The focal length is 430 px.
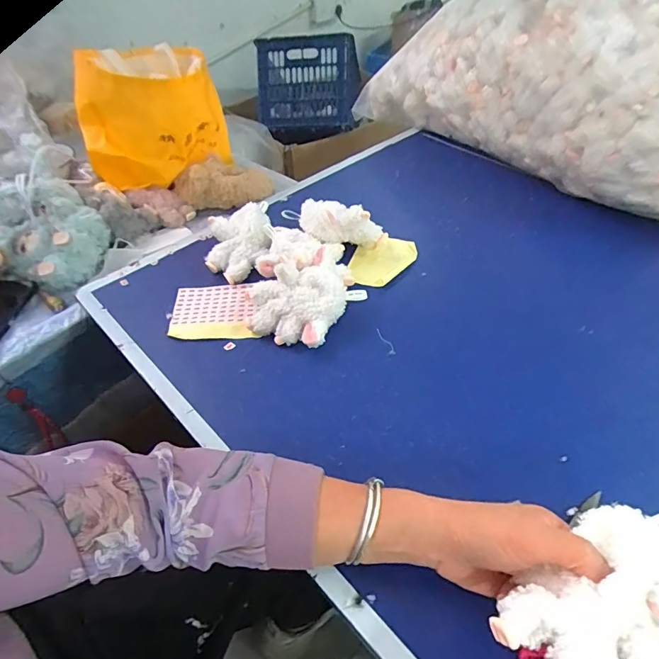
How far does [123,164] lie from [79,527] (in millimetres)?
631

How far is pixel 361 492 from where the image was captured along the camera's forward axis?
35.2 cm

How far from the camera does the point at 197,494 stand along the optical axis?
1.129 ft

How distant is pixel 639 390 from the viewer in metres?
0.49

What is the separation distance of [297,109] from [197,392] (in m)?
1.31

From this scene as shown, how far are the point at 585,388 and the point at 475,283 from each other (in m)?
0.20

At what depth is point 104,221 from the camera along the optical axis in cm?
66.3

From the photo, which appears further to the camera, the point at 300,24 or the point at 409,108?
the point at 300,24

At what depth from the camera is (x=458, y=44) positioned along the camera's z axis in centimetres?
78.2

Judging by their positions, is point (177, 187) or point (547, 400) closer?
point (547, 400)

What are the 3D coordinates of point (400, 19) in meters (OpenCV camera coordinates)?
(0.324, -1.412, 1.969)

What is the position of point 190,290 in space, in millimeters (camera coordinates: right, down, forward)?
(-191, -53, 595)

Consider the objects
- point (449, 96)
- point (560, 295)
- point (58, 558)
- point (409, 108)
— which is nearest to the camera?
point (58, 558)

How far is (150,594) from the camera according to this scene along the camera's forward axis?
425 millimetres

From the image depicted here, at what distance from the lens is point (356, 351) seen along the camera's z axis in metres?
0.53

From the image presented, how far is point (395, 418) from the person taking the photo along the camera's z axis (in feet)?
1.54

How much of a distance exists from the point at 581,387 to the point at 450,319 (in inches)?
6.59

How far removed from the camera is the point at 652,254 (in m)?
0.67

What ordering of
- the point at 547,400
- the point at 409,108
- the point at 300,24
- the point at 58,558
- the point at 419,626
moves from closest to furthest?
the point at 58,558 < the point at 419,626 < the point at 547,400 < the point at 409,108 < the point at 300,24

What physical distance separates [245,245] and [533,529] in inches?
19.06

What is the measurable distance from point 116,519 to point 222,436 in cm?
15.8

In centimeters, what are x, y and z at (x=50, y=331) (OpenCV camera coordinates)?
(-37.9, 0.2, 58.8)

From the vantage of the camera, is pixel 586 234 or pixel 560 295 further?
pixel 586 234
